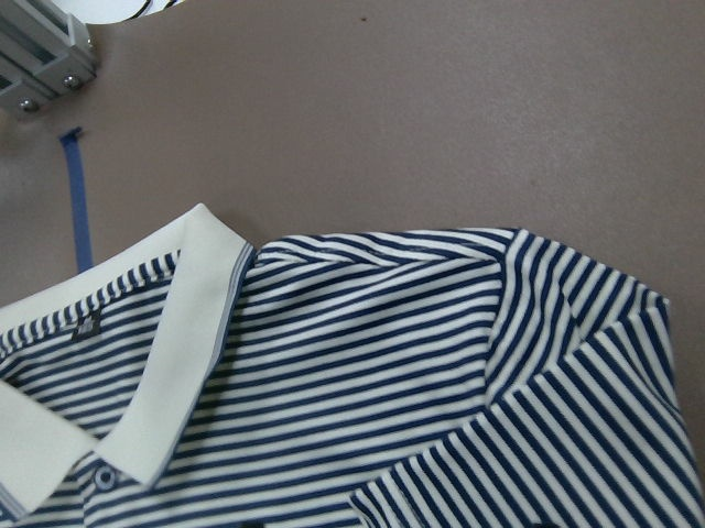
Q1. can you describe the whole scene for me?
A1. a navy and white striped shirt with a white collar is lying on a plain brown surface, with one sleeve folded across it. there's a strip of blue tape near the collar, and part of a metal frame with bolts shows in the top left corner.

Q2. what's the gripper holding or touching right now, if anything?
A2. i can't see the gripper holding anything in this view.

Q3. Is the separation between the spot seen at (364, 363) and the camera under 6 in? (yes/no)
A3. No.

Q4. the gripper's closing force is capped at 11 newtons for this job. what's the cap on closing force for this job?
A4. the closing force is capped at 11 newtons.

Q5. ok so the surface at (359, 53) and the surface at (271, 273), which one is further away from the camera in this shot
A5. That would be the surface at (359, 53).

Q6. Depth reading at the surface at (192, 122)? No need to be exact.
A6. It's roughly 11 in from the lens.

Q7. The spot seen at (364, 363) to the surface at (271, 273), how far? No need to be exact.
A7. I get 2 in.

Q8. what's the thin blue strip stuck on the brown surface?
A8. a piece of blue tape

